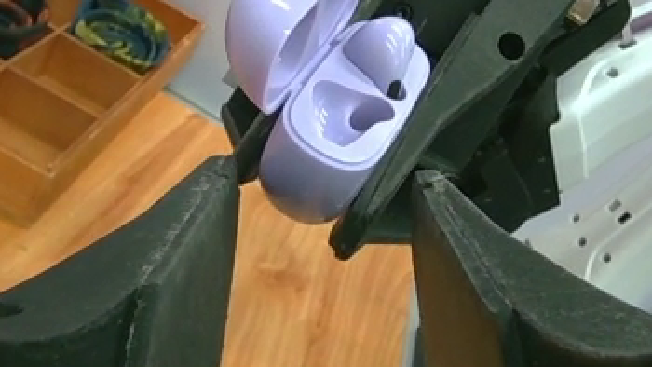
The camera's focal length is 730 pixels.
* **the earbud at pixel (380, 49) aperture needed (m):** 0.014
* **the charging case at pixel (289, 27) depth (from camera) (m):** 0.126
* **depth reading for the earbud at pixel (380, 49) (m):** 0.146
